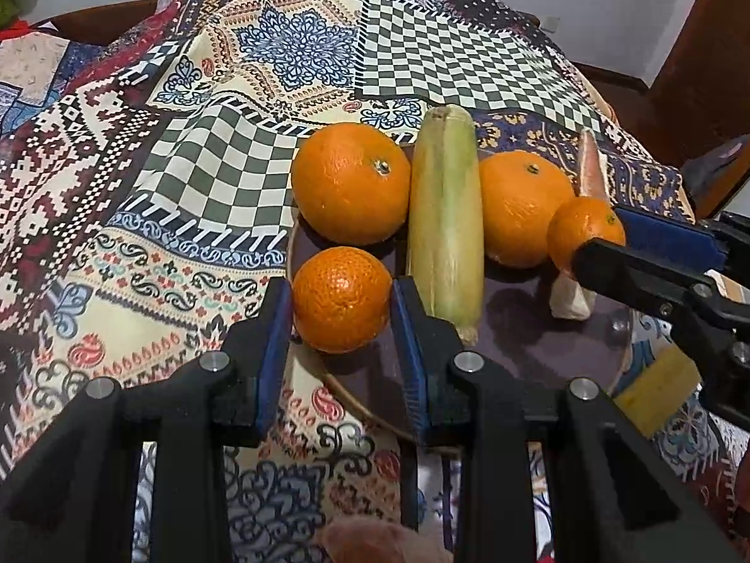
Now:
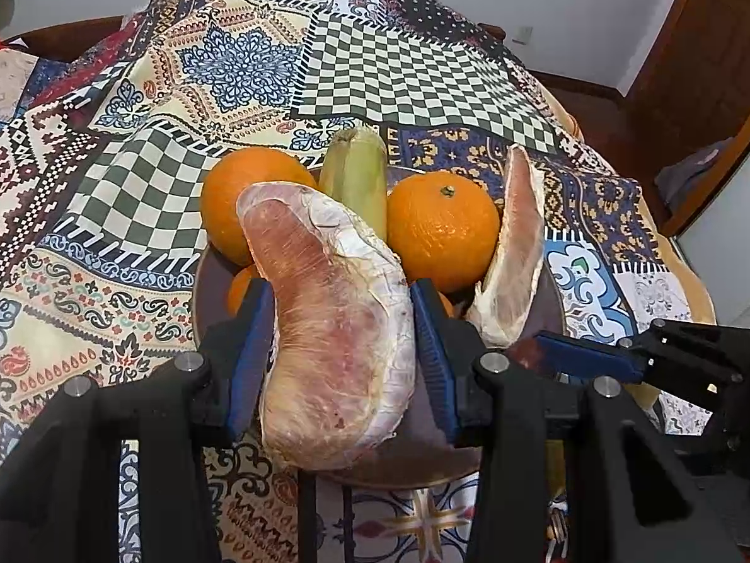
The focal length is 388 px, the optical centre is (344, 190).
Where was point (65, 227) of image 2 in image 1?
[138, 205]
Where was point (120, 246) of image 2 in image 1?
[197, 224]
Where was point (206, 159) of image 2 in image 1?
[277, 137]
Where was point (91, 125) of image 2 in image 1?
[149, 102]
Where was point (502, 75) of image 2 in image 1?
[546, 63]
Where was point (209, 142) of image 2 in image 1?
[278, 120]
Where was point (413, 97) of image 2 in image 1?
[470, 81]
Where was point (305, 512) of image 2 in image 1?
[407, 489]
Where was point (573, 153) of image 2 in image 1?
[618, 140]
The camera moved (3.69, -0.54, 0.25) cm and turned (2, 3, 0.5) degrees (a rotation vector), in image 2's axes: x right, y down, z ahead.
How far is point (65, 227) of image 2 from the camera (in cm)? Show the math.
Match in image 1: (138, 205)
Lens distortion: too large to triangulate
Depth by eye: about 16.9 cm
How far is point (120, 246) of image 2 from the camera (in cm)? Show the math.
Match in image 1: (197, 224)
Lens distortion: too large to triangulate
Depth by eye: about 19.0 cm
